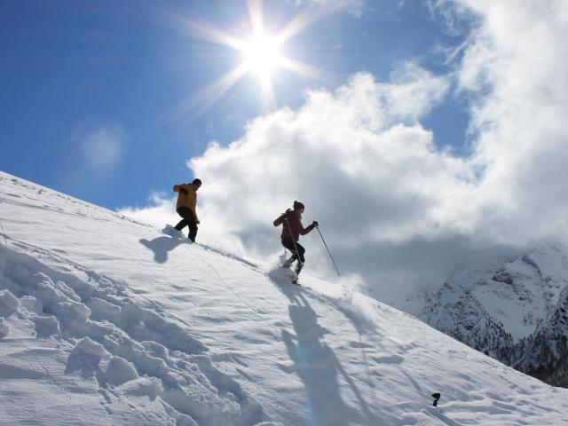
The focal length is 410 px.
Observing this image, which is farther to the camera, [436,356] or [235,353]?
[436,356]

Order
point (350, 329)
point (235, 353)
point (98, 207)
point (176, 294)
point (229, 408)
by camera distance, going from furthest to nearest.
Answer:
point (98, 207), point (350, 329), point (176, 294), point (235, 353), point (229, 408)

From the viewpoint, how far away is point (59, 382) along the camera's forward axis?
405 centimetres

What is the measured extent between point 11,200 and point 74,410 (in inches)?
318

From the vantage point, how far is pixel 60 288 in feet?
19.0

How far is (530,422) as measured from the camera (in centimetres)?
760

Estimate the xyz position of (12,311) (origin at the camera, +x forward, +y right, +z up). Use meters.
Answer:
(4.86, -3.20, -1.16)

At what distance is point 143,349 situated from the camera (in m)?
5.20

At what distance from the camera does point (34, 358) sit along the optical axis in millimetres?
4230

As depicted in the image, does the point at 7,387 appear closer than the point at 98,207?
Yes

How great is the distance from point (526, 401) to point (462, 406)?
8.92 feet

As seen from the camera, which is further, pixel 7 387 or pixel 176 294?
pixel 176 294

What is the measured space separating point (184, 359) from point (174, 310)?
1.38 metres

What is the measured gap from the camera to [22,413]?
3523mm

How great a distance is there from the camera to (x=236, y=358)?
19.3ft

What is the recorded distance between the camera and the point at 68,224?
31.3 feet

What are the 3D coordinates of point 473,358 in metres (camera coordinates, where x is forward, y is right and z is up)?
(11.23, 5.17, -3.98)

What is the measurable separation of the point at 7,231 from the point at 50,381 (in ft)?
13.7

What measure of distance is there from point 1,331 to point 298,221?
10.1 metres

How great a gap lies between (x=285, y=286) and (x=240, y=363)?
615 cm

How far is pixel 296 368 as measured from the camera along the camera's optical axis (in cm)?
632

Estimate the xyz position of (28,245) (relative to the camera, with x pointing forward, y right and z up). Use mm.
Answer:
(6738, -4176, -530)

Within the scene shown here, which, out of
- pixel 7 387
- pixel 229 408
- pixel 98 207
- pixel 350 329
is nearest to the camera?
pixel 7 387
